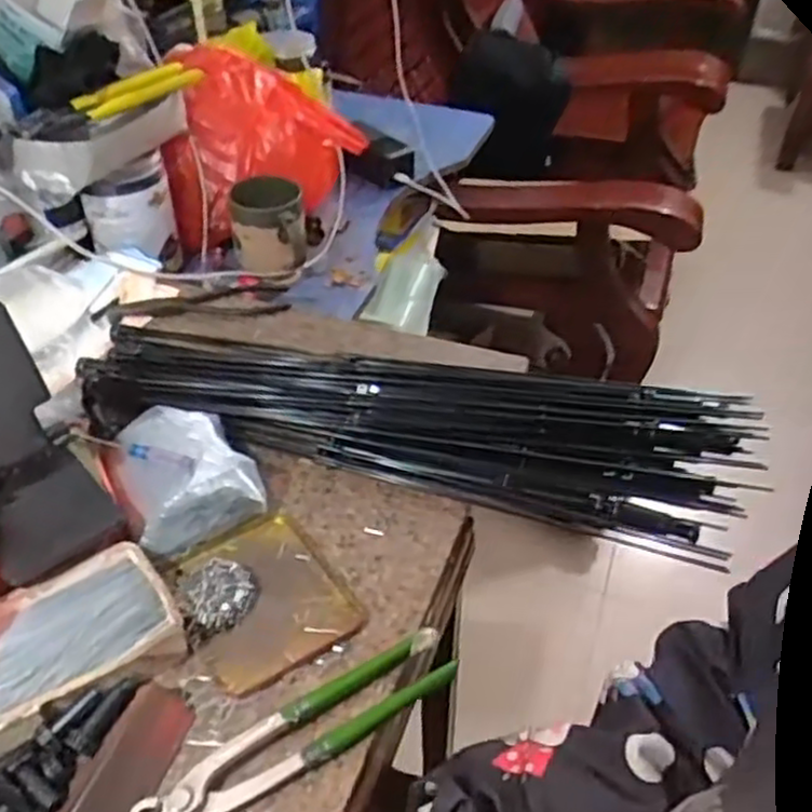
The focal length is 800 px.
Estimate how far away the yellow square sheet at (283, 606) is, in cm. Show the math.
Opposite edges: (189, 661), (337, 574)
True span: about 11.6 cm
Span in pixels = sqrt((337 - 189)^2 + (661 - 574)^2) = 172 px
Depth = focal length * true span / span in pixels = 800 * 11.6 / 172 = 54.0 cm
